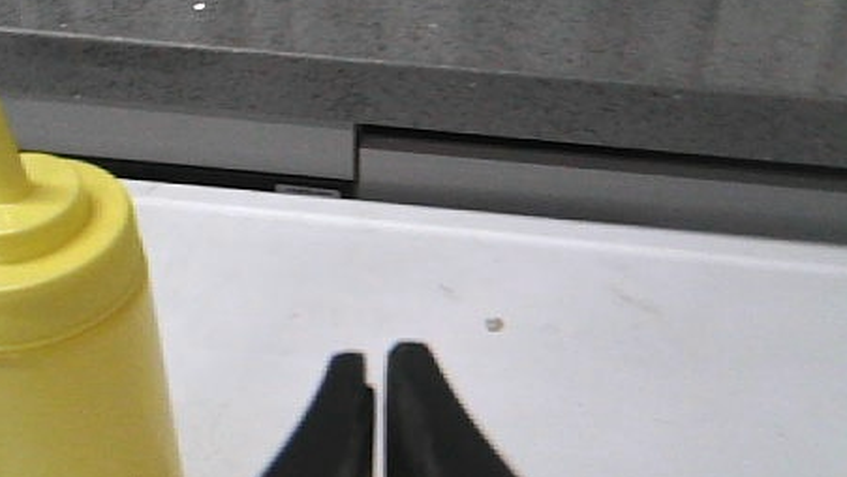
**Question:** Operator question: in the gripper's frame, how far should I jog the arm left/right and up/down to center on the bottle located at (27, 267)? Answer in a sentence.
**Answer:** Move the gripper 0.092 metres to the left and 0.035 metres down.

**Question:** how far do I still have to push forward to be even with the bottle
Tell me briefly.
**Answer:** 0.112 metres along the approach axis.

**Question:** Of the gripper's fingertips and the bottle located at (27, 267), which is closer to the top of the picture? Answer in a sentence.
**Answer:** The bottle located at (27, 267) is closer to the top edge than the gripper's fingertips.

